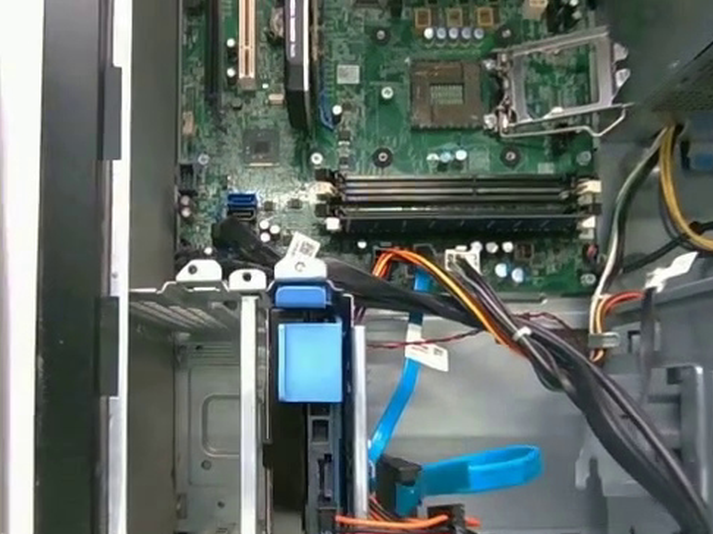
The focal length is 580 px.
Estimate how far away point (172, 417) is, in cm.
34.0
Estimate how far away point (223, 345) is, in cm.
34.9
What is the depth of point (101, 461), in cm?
18.1
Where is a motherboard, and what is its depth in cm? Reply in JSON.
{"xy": [339, 125], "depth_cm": 34.2}
